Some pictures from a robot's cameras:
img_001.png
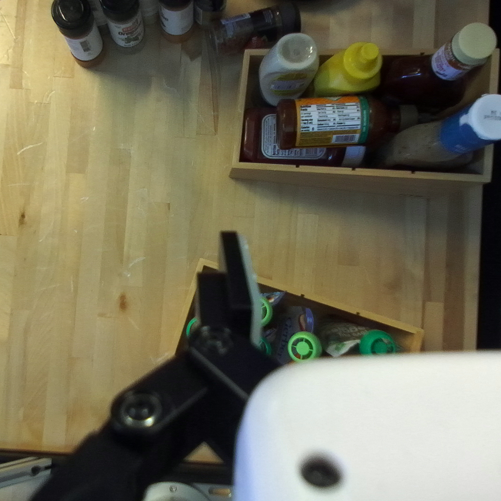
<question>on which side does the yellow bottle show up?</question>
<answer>Right.</answer>
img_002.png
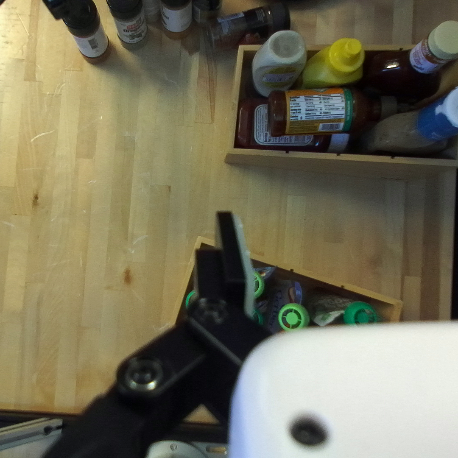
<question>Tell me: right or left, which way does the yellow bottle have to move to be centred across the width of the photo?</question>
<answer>Left.</answer>
